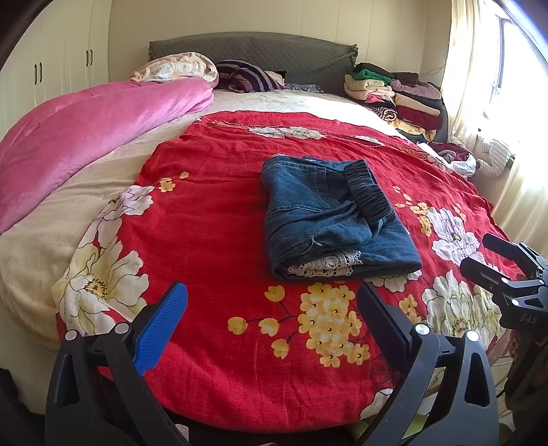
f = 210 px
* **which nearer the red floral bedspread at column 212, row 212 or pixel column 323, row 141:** The red floral bedspread at column 212, row 212.
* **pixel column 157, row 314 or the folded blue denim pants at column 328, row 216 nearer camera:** Pixel column 157, row 314.
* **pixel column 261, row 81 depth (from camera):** 129.0 centimeters.
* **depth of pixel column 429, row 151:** 122.8 centimeters.
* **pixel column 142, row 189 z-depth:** 28.1 centimeters.
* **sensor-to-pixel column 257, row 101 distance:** 98.2 centimeters.
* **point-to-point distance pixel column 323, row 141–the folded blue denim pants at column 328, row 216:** 35.3 centimeters.
